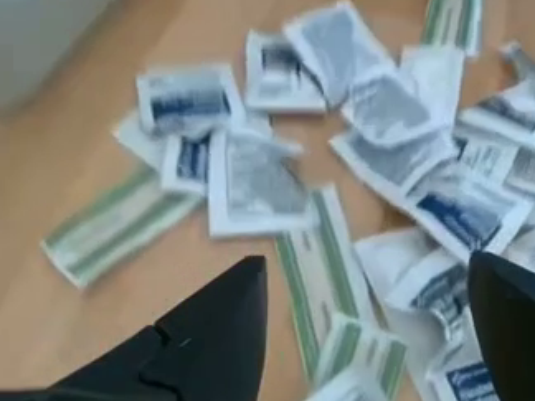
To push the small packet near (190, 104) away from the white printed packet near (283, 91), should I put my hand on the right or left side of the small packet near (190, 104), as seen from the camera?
right
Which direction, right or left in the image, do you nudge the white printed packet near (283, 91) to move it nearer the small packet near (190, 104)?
left
